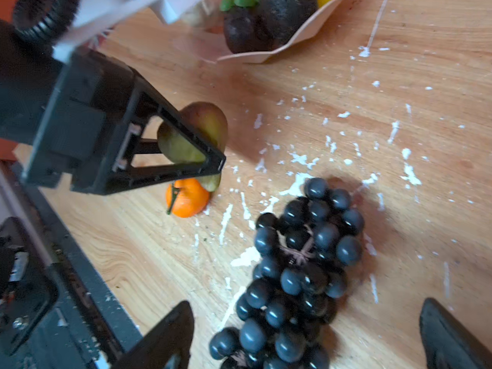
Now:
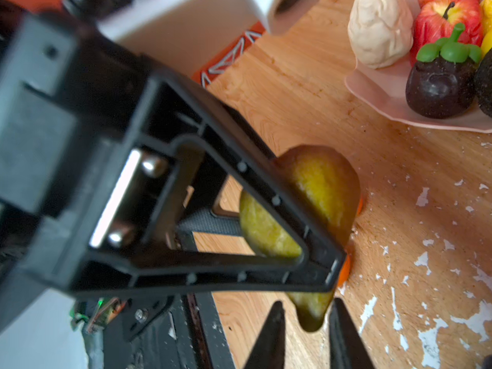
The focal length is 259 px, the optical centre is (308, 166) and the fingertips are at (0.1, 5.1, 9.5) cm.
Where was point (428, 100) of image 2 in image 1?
[236, 41]
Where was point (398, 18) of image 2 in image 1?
out of view
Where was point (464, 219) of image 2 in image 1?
[284, 126]
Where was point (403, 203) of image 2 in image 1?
[245, 130]
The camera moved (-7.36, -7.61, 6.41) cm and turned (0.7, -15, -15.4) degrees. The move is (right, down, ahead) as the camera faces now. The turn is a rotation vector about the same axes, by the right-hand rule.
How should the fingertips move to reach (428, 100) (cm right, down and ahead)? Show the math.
Match in image 1: (236, 41)
Lens distortion: small
With the camera's turn undone = (236, 41) rotated by (-0.7, 15, 15.4) degrees = (339, 42)
Disparity in x = 339 − 428 = -89 px
Pixels from centre = 339 − 308 = 31 px
Depth = (focal length × move right − pixels from centre × move ahead) ÷ disparity = (259 × (-7.36) − 31 × 6.41) ÷ (-89) = (-1906.24 − 198.71) ÷ (-89) = -2104.95 ÷ (-89) = 23.7 cm
Right of the camera ≈ 11.0 cm
Down from the camera ≈ -5.6 cm
From the fingertips = (right, down, depth) − fingertips = (11.0, -5.6, 23.7) − (0.1, 5.1, 9.5) = (10.9, -10.7, 14.2) cm
Between the fingers? no
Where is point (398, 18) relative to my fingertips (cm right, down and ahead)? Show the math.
Match in image 1: out of view, so can't triangulate
Depth by eye ≈ 25.1 cm
Right of the camera ≈ 8.8 cm
Down from the camera ≈ -13.3 cm
From the fingertips = (right, down, depth) − fingertips = (8.8, -13.3, 25.1) − (0.1, 5.1, 9.5) = (8.7, -18.4, 15.6) cm
Between the fingers? no
